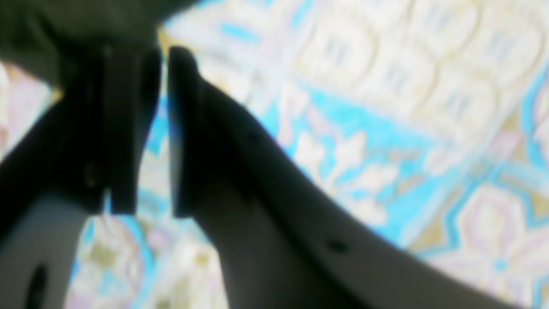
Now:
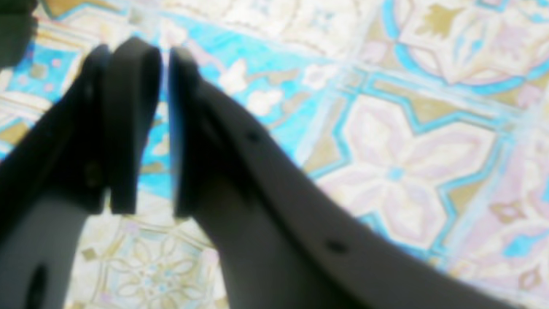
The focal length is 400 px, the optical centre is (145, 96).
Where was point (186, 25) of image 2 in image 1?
[310, 91]
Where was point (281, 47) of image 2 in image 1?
[407, 128]
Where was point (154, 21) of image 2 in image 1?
[277, 82]
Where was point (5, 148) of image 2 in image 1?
hidden
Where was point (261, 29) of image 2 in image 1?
[390, 106]
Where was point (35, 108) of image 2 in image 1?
hidden
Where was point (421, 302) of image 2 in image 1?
on the gripper
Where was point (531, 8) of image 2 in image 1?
out of view
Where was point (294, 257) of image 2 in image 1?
on the gripper
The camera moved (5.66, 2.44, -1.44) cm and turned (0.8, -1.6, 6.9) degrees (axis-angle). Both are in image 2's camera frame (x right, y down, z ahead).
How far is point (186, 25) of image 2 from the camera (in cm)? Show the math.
In image 1: (310, 91)
Lens distortion: small
Without the rotation = (310, 91) rotated by (-0.8, 1.6, -6.9) degrees = (322, 76)
Shift in x = 322 − 186 = 136 px
Pixels from centre = 322 − 145 = 177 px
Depth = (focal length × move right − pixels from centre × move ahead) / shift = (400 × 5.66 − 177 × (-1.44)) / 136 = (2264 − (-254.88)) / 136 = 2518.88 / 136 = 18.5 cm
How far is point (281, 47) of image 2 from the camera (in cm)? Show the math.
In image 1: (407, 128)
Lens distortion: small
Without the rotation = (407, 128) rotated by (-0.8, 1.6, -6.9) degrees = (426, 101)
Shift in x = 426 − 281 = 145 px
Pixels from centre = 426 − 145 = 281 px
Depth = (focal length × move right − pixels from centre × move ahead) / shift = (400 × 5.66 − 281 × (-1.44)) / 145 = (2264 − (-404.64)) / 145 = 2668.64 / 145 = 18.4 cm
